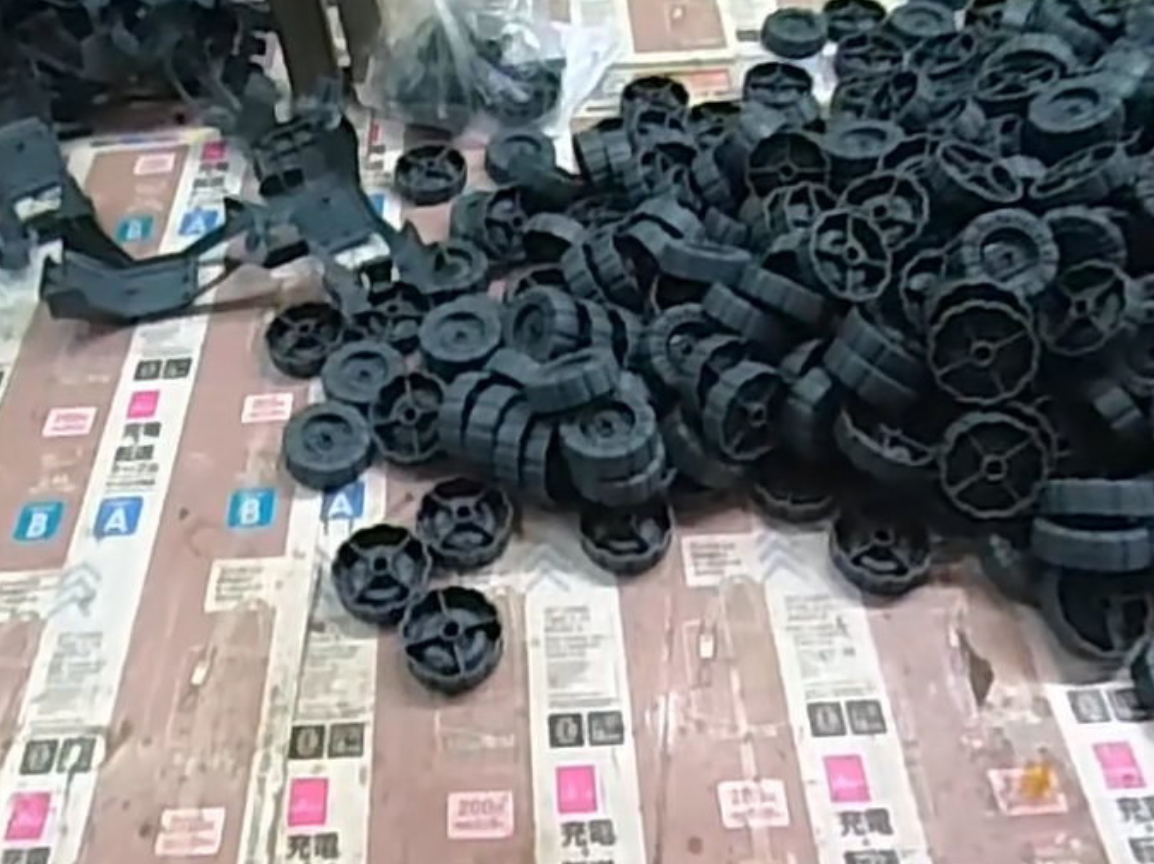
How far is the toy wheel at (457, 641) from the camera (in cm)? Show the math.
Edges: (449, 585), (449, 696)
Physical span ≈ 4.3 cm
Span in pixels = 696 − 585 = 111 px
Focal length ≈ 1190 px
Distance from the camera = focal length × physical span ÷ span in pixels = 1190 × 4.3 ÷ 111 = 46.1 cm
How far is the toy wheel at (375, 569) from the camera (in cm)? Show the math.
Edges: (381, 523), (381, 627)
Physical span ≈ 4.2 cm
Span in pixels = 627 − 523 = 104 px
Distance from the camera = focal length × physical span ÷ span in pixels = 1190 × 4.2 ÷ 104 = 48.1 cm
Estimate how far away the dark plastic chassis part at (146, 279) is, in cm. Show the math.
Edges: (42, 266), (246, 230)
Physical span ≈ 10.6 cm
Span in pixels = √((246 − 42)² + (266 − 230)²) = 207 px
Distance from the camera = focal length × physical span ÷ span in pixels = 1190 × 10.6 ÷ 207 = 60.9 cm
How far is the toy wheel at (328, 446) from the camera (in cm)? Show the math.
Edges: (280, 446), (374, 446)
Physical span ≈ 4.1 cm
Span in pixels = 374 − 280 = 94 px
Distance from the camera = focal length × physical span ÷ span in pixels = 1190 × 4.1 ÷ 94 = 51.9 cm
